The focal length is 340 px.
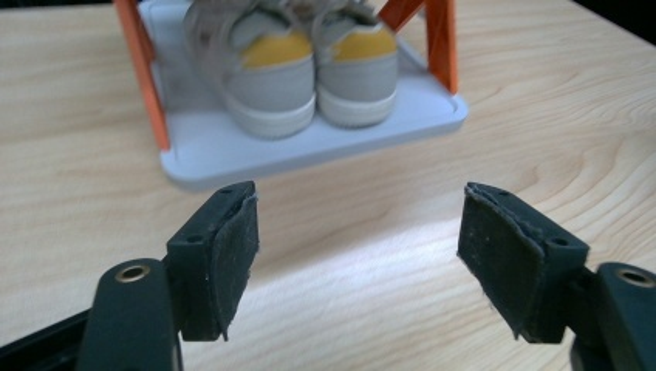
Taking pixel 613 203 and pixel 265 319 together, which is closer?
pixel 265 319

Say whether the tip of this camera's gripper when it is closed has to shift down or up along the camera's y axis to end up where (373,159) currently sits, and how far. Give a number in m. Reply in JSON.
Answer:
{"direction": "up", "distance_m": 0.027}

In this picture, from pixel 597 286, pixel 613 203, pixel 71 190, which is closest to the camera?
pixel 597 286

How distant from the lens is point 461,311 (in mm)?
184

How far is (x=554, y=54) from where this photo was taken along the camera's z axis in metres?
0.387

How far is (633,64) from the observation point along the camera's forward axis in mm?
391

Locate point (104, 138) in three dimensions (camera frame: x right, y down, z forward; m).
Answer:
(-0.158, -0.034, 0.235)

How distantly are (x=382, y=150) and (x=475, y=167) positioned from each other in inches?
2.84

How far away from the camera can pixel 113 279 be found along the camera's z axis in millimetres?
60

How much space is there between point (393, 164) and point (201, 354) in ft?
0.560

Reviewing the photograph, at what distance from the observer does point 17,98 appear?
0.251 meters

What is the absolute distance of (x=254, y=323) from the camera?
17.0 cm

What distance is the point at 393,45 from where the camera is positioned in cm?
22.2

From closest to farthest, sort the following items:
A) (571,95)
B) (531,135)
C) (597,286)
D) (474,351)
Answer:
1. (597,286)
2. (474,351)
3. (531,135)
4. (571,95)

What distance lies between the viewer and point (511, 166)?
0.855 feet

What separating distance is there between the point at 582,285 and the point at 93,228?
0.225 metres

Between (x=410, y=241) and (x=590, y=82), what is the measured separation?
306 mm

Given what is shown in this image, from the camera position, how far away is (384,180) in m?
0.238

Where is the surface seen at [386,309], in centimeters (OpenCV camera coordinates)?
(3.1, 6.7, 18.1)

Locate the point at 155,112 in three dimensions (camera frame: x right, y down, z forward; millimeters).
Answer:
(-107, -46, 208)

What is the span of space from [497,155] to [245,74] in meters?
0.201

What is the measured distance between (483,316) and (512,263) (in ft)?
0.431

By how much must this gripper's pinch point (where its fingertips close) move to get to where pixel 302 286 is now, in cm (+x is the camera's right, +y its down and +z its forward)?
(-2.4, 4.8, 7.1)

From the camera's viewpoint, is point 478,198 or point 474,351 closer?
point 478,198

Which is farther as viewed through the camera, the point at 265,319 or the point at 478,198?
the point at 265,319

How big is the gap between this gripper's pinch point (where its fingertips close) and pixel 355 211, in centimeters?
10.6

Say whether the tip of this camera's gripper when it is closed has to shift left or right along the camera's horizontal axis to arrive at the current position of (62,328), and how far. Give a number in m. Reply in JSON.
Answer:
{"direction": "left", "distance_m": 0.056}
